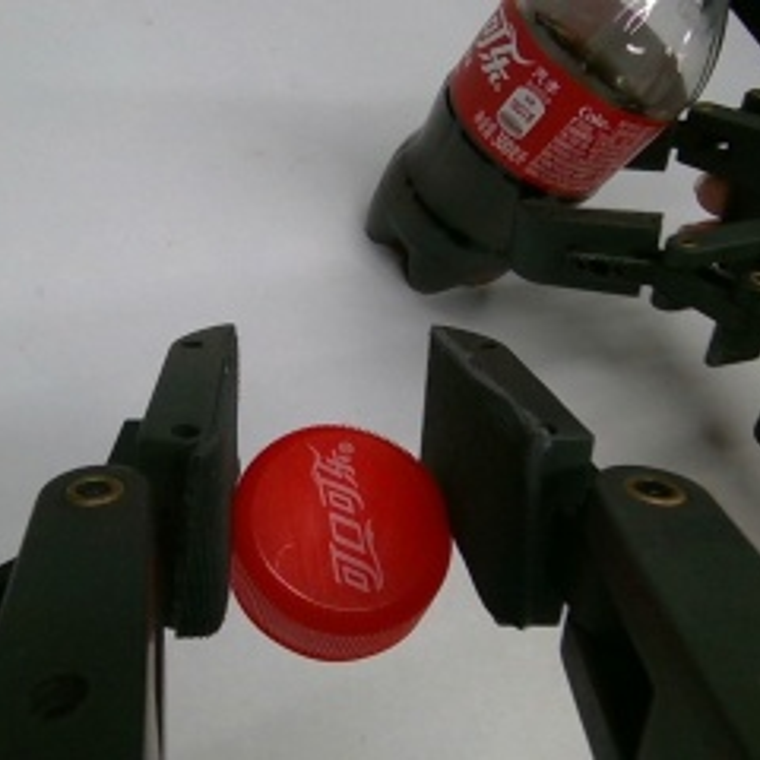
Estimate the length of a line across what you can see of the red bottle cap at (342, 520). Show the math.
True size ≈ 3.0 cm
Opposite edges: (342, 425), (342, 660)
Apparent size = 660 - 425 = 235 px
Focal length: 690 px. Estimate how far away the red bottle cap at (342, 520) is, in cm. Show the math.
Depth = focal length × true size / apparent size = 690 × 3.0 / 235 = 8.8 cm
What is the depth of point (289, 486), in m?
0.09
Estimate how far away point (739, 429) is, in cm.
29.3
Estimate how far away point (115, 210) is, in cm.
21.9
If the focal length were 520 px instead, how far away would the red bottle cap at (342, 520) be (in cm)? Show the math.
Depth = focal length × true size / apparent size = 520 × 3.0 / 235 = 6.6 cm
